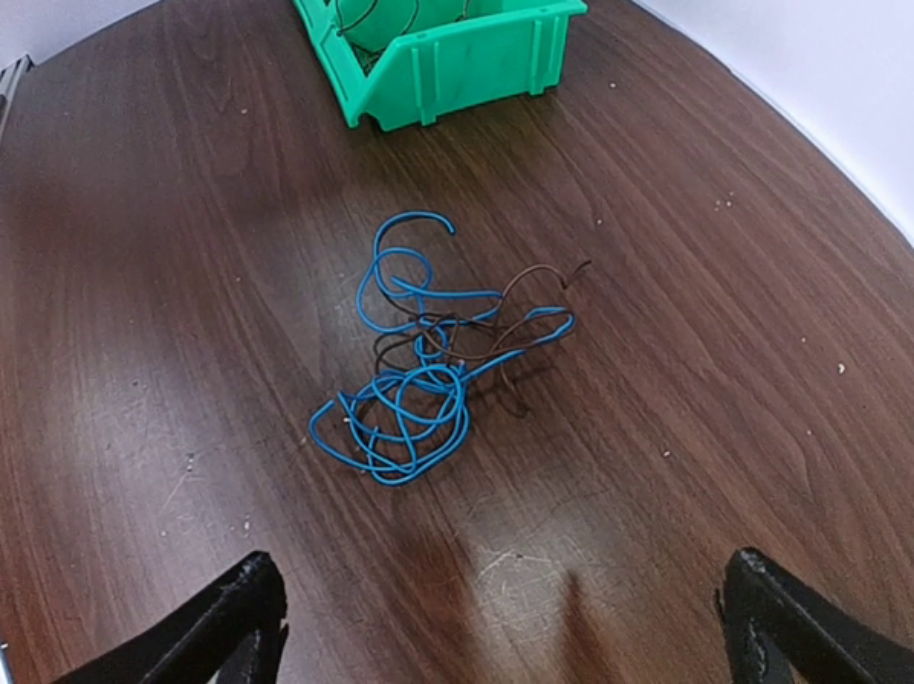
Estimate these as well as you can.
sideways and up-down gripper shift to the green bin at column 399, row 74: 0.066 metres to the left, then 0.106 metres up
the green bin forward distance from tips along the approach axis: 0.282 metres
